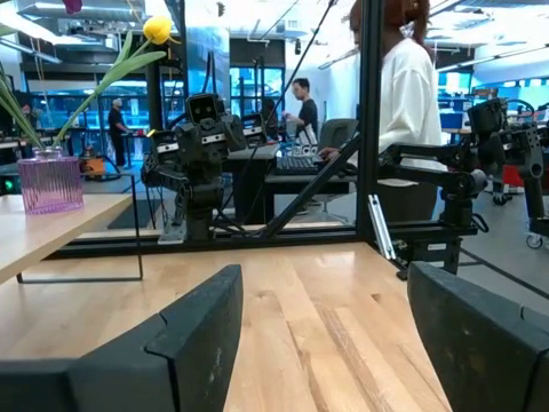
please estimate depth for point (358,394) 359 mm
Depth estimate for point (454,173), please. 828 mm
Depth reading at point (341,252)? 753 mm
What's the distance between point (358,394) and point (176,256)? 474 mm
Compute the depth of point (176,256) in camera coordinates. 736 mm
